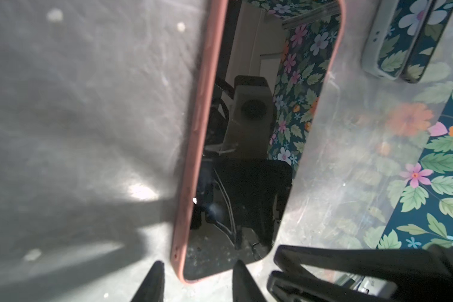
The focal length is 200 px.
How long is a straight line from the fingertips to the pink phone case at pixel <206, 81>?
8.1cm

